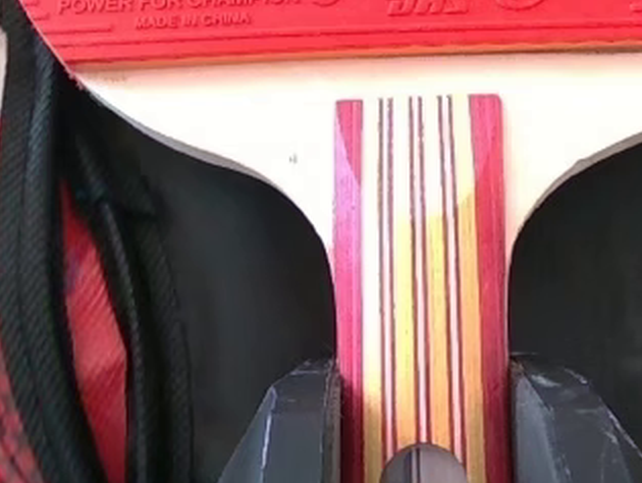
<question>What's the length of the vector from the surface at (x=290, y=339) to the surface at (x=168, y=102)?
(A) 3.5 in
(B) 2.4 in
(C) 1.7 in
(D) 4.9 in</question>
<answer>C</answer>
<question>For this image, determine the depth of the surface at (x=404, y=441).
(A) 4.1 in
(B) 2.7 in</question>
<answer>A</answer>
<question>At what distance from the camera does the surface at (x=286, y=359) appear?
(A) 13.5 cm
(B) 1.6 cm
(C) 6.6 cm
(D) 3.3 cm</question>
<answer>A</answer>
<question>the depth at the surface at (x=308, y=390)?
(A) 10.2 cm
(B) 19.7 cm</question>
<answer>A</answer>
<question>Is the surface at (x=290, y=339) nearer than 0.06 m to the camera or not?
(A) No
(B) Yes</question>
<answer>A</answer>
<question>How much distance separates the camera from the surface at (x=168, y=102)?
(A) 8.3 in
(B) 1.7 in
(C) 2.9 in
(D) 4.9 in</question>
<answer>D</answer>
